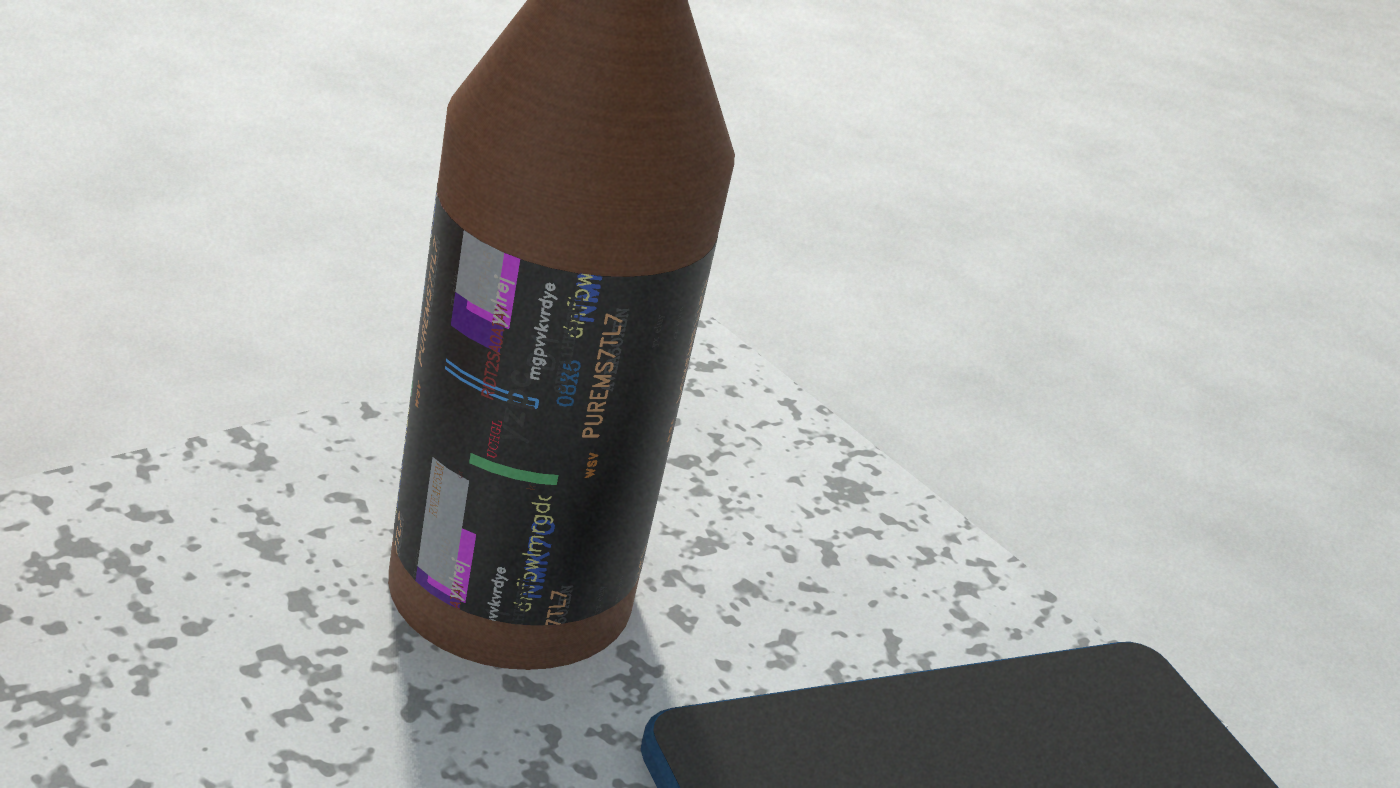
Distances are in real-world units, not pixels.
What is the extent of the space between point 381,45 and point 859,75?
0.802ft

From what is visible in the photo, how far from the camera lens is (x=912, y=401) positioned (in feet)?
1.885

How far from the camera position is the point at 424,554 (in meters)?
0.411

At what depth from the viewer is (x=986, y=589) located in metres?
0.488

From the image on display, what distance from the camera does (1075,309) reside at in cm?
66.2

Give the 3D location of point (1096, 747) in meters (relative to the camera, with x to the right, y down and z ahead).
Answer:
(0.103, 0.091, 0.426)

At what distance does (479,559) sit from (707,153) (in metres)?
0.115

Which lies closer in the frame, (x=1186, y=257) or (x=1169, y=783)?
(x=1169, y=783)

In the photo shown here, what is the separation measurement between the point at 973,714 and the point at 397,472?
178 mm

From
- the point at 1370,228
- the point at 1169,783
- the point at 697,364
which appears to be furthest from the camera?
the point at 1370,228

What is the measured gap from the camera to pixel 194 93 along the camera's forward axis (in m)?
0.667

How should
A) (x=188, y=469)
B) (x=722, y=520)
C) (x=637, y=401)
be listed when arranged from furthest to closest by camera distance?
1. (x=722, y=520)
2. (x=188, y=469)
3. (x=637, y=401)

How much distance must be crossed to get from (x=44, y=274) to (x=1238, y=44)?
2.480 feet

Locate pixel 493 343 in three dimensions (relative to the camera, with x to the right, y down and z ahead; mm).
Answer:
(-47, -11, 371)

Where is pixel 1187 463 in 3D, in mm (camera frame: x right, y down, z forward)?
(171, 24, 576)

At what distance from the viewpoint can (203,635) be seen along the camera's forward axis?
1.335 ft

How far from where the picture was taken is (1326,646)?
500 millimetres

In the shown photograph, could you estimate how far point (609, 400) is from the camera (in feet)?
1.244

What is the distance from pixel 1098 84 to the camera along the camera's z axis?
0.904 m

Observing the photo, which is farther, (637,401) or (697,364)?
(697,364)

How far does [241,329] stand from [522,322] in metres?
0.195

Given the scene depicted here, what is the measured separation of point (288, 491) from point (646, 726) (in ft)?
0.427
